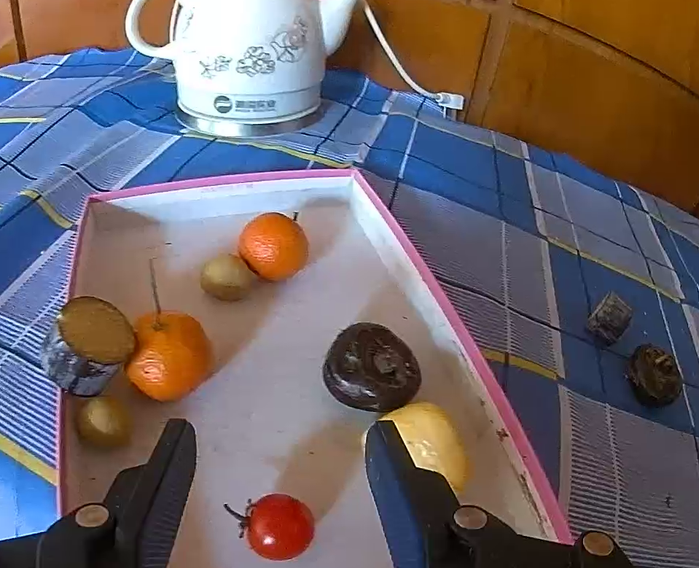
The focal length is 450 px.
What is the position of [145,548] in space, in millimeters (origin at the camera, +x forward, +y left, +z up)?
(62, 34, -46)

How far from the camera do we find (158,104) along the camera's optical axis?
1.415ft

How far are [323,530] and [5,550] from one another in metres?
0.132

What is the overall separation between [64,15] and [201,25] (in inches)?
16.81

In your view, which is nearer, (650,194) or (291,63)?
(291,63)

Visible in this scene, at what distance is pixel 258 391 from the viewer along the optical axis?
0.205 m

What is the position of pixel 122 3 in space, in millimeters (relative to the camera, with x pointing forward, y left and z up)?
(510, 316, 431)

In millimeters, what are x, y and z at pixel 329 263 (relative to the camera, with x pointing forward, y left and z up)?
(278, 13, 13)

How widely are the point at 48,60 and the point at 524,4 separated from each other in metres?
0.707

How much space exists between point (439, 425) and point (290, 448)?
0.066 metres

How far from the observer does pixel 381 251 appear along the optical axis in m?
0.287

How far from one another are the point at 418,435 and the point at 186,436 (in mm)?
101

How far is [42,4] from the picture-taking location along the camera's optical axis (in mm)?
507

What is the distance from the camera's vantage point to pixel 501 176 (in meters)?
0.428

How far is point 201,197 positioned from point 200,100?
15.6cm

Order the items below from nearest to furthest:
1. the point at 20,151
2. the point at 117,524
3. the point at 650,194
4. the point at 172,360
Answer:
the point at 117,524 → the point at 172,360 → the point at 20,151 → the point at 650,194

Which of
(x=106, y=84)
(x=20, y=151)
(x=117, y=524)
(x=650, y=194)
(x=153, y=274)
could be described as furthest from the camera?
(x=650, y=194)

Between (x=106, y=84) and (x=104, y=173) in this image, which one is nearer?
(x=104, y=173)

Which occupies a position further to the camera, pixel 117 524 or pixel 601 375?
pixel 601 375

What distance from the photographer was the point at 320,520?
166 mm

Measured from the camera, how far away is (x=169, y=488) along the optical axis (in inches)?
3.25

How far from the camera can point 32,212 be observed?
25.6cm

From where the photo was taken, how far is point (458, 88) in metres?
0.527
